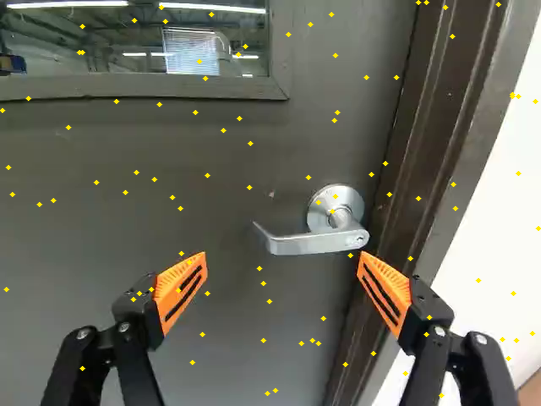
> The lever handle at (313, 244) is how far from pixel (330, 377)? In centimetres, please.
47.0
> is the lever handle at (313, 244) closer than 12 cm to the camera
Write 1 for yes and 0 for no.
0
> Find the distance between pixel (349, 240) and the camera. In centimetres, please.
23.7
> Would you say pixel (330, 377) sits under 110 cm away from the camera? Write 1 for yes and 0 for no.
1
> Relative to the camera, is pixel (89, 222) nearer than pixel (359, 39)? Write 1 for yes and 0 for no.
0
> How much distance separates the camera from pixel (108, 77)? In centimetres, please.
19.5
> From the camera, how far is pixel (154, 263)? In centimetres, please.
29.1
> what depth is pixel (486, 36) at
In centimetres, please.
14.9
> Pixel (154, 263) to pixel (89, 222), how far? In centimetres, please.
9.5
